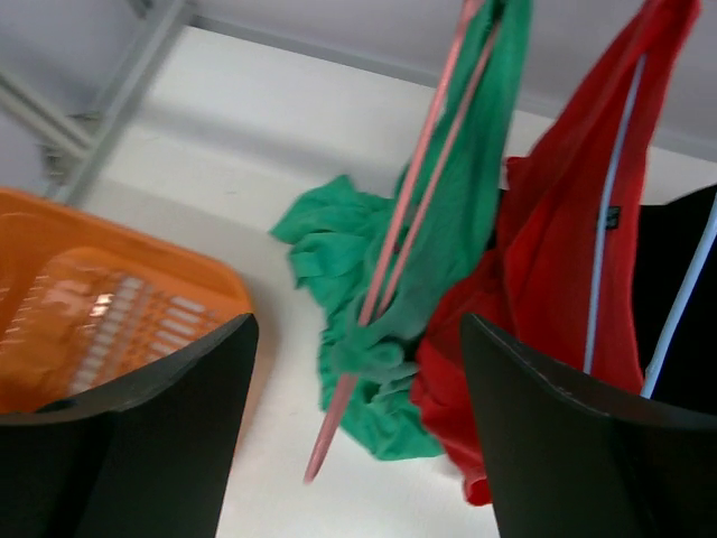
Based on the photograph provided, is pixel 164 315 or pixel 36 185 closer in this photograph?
pixel 164 315

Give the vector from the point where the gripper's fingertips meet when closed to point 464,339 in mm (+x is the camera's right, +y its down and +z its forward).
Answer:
(38, 5, 2)

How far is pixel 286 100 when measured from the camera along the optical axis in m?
0.667

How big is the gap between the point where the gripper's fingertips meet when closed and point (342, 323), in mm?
385

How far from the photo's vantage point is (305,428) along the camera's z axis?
1.745 ft

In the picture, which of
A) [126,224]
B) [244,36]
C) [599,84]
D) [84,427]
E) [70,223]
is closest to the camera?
[84,427]

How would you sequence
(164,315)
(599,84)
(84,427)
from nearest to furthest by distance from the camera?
(84,427)
(599,84)
(164,315)

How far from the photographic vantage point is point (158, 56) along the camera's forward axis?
0.688 meters

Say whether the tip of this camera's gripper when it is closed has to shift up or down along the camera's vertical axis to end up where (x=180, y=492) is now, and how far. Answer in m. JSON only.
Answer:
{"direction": "down", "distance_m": 0.028}

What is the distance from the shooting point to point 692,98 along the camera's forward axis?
54.5 centimetres

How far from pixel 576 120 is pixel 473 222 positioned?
0.421 feet

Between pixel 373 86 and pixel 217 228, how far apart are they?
12.40 inches

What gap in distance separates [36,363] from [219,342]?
1.942 feet

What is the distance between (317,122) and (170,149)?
8.92 inches

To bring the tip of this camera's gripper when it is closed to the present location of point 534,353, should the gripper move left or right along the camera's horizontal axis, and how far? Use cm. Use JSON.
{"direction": "right", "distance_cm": 4.4}

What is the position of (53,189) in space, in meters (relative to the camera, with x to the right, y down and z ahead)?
(-0.438, -0.121, 0.619)

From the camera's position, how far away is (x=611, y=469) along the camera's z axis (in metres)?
0.061

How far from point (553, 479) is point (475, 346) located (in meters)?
0.056

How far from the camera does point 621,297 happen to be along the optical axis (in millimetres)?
255

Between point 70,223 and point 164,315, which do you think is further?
point 164,315

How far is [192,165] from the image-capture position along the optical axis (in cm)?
64.7

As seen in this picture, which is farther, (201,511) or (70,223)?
(70,223)

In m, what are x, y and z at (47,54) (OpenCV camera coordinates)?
(-0.448, -0.316, 0.621)

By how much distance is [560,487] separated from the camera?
76mm

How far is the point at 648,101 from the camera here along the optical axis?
28.6cm

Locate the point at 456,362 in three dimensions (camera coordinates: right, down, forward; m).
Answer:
(0.096, 0.087, 0.434)

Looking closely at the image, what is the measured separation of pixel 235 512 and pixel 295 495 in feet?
0.240
